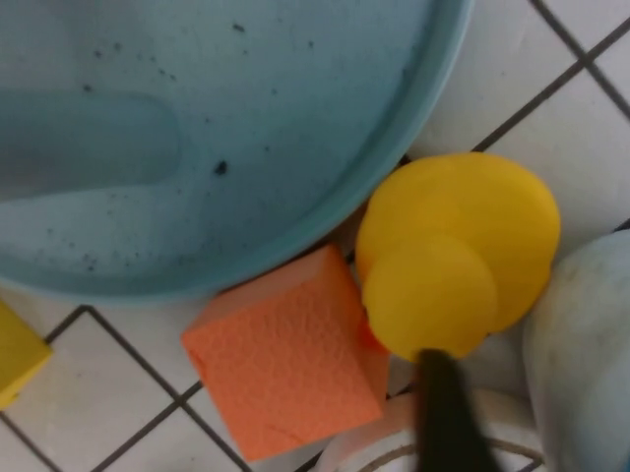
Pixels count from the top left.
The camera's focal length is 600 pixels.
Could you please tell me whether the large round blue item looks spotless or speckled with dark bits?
Speckled with dark bits

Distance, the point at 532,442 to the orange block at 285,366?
Close to 6.9 centimetres.

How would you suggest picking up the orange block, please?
Grip it gently by opposite sides

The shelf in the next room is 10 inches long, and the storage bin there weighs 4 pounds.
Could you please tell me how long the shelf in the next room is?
The shelf in the next room is 10 inches long.

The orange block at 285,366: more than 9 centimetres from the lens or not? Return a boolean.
True

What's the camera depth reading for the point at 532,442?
I'd say 15.6 centimetres.

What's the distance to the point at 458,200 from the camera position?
Roughly 13.9 centimetres from the viewpoint.

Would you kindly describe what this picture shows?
A close view from above of a round blue item, an orange block, a rounded yellow object and a few other items on white tiles with dark grout.

